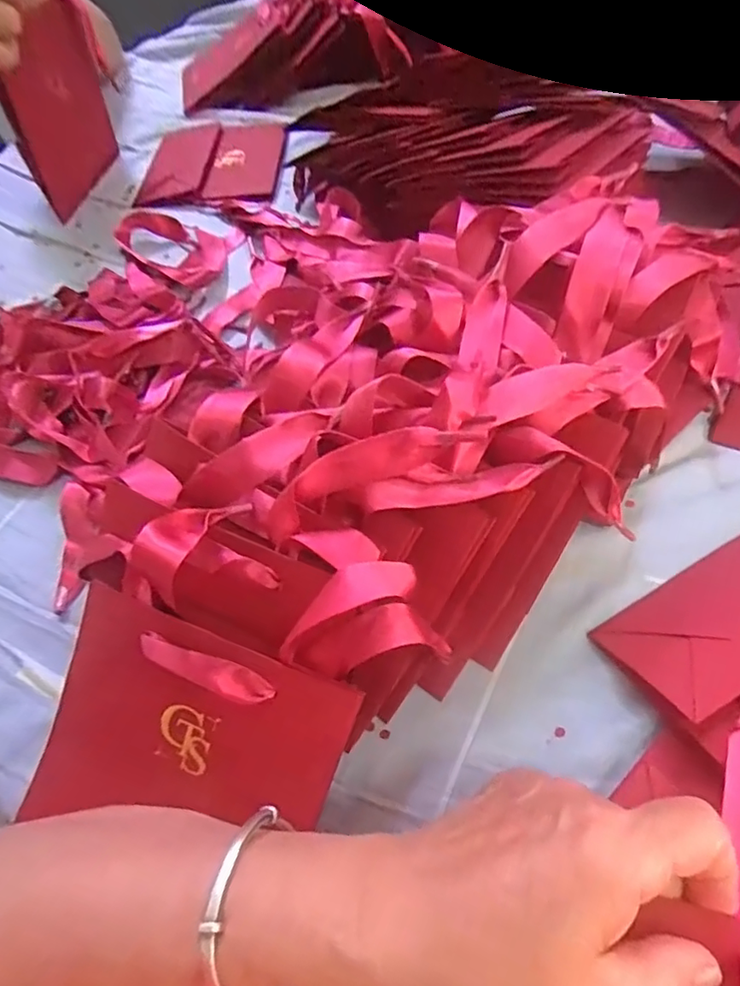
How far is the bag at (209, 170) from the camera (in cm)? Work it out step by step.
Edges: (147, 168), (282, 161)
Real size ≈ 13.9 cm
Apparent size = sqrt((282 - 147)^2 + (168 - 161)^2) = 135 px
Focal length ≈ 570 px
Distance = focal length * real size / apparent size = 570 * 13.9 / 135 = 58.7 cm
